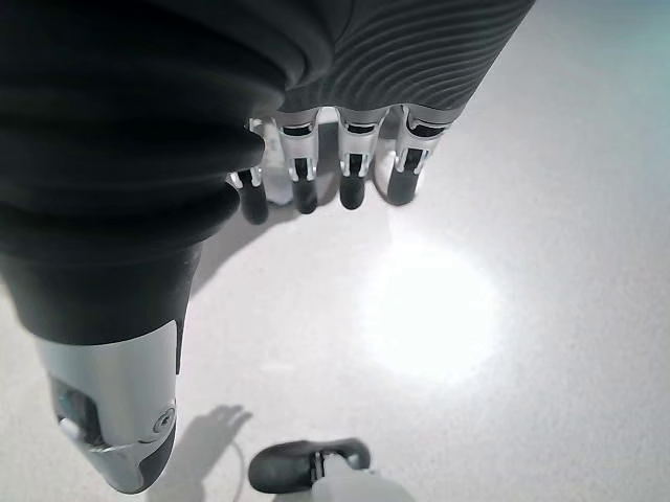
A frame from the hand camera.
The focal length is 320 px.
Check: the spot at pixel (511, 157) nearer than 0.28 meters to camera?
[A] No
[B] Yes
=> [A]
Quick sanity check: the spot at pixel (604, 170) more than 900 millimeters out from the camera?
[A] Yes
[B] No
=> [B]
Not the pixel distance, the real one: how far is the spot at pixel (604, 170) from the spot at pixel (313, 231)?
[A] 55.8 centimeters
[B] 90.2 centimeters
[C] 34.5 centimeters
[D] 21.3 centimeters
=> [A]
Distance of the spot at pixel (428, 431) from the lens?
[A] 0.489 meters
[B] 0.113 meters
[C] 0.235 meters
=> [A]
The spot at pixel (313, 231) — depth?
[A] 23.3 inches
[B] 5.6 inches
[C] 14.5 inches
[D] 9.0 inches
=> [A]
